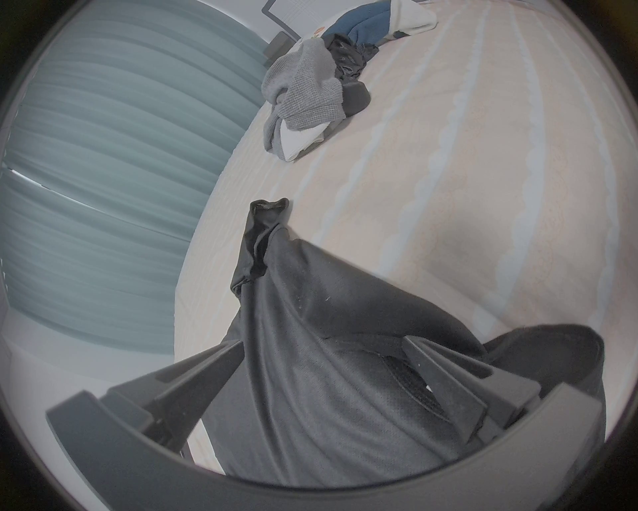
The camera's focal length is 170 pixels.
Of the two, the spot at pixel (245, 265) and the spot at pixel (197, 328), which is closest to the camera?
The spot at pixel (245, 265)
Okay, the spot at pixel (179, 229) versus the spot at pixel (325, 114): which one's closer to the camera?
The spot at pixel (325, 114)
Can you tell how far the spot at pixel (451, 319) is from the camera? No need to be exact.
8 centimetres
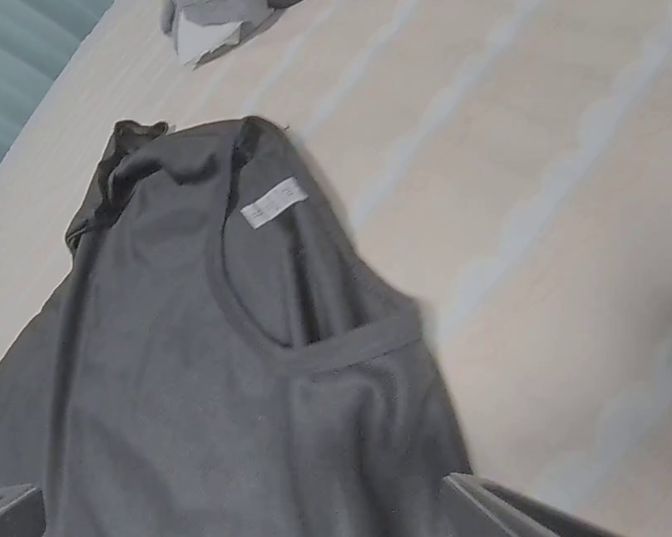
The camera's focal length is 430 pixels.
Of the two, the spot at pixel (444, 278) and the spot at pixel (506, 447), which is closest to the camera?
The spot at pixel (506, 447)
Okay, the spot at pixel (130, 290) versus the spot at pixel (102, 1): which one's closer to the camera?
The spot at pixel (130, 290)
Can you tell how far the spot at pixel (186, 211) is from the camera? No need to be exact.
29 centimetres
